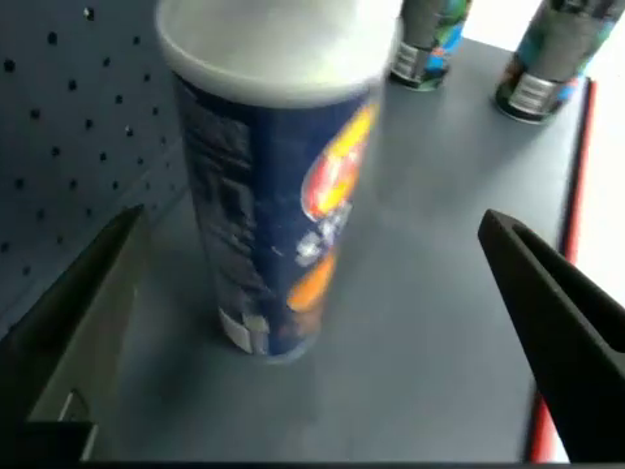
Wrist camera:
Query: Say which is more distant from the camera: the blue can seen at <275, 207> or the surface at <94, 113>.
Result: The surface at <94, 113>
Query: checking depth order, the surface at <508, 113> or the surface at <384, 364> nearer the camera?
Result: The surface at <384, 364>
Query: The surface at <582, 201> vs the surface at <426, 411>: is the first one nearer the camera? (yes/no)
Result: No
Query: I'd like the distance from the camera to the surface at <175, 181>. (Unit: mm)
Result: 343 mm
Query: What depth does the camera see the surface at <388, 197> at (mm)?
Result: 364 mm
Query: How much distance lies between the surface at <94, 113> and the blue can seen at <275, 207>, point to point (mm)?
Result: 155 mm
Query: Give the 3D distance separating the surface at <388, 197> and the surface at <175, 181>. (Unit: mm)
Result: 177 mm
